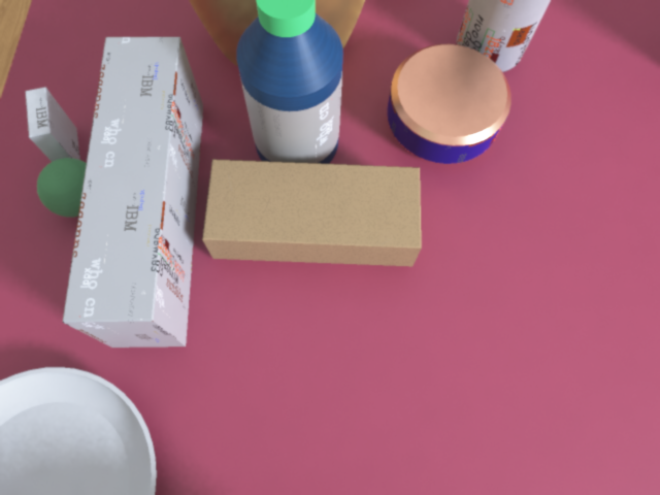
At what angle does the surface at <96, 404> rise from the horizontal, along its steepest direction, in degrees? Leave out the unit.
26

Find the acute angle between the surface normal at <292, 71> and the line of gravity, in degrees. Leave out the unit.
57

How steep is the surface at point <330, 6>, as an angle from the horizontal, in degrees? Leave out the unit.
83

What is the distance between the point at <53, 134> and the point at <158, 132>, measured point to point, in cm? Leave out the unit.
8

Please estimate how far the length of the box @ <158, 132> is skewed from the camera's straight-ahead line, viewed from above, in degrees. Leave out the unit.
3

